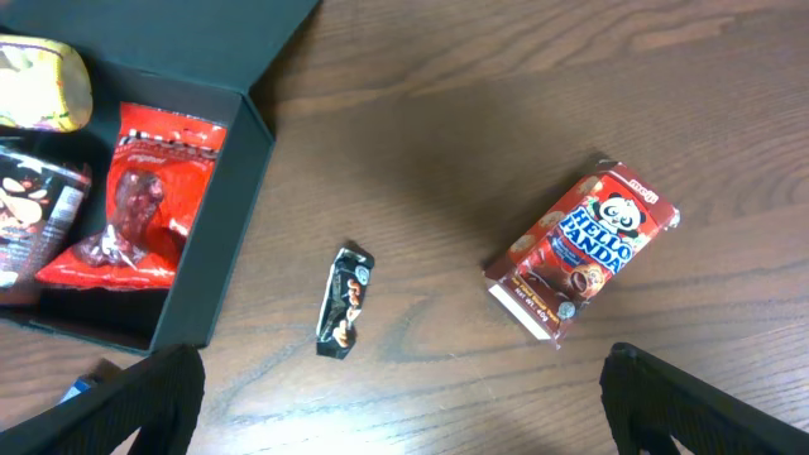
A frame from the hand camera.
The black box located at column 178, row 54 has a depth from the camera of 290 millimeters.
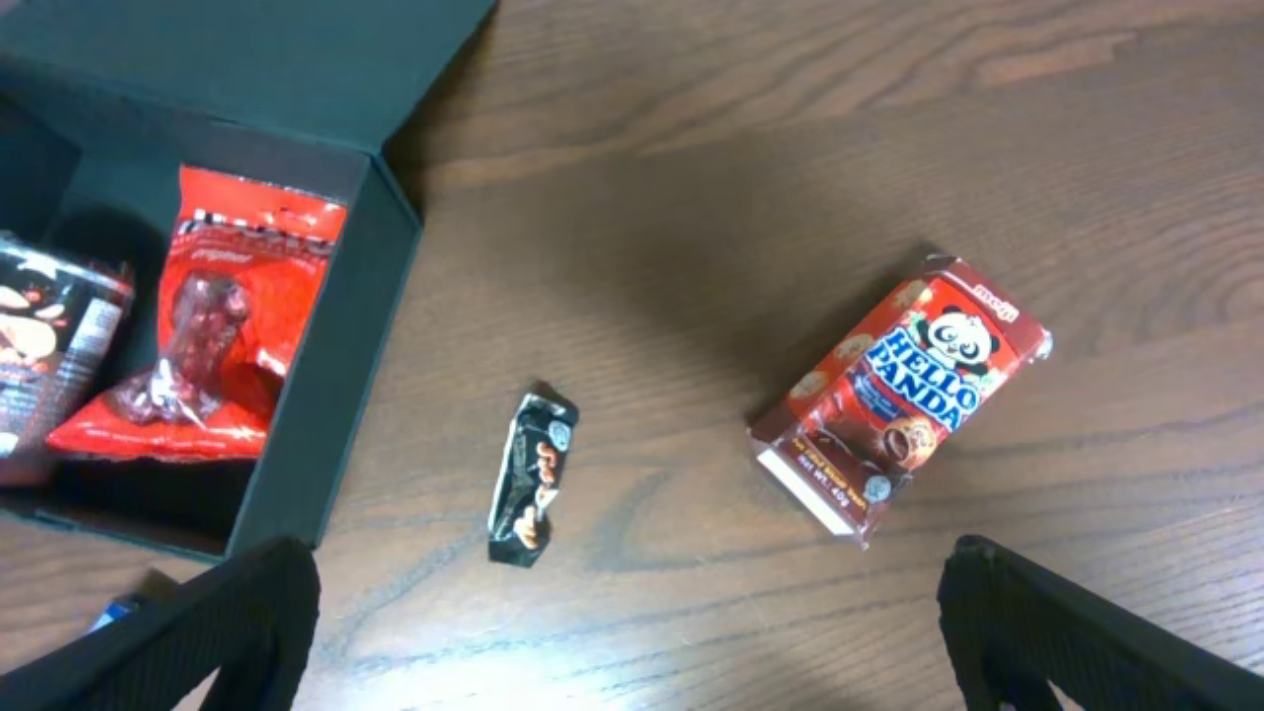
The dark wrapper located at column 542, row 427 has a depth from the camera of 318 millimeters.
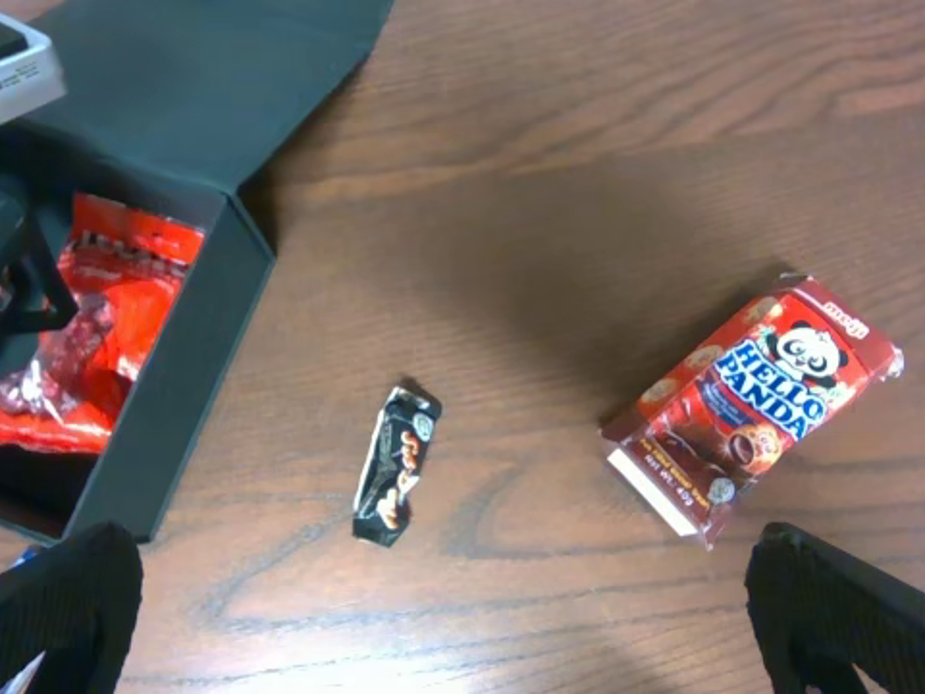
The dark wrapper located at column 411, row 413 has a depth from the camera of 341 millimeters.
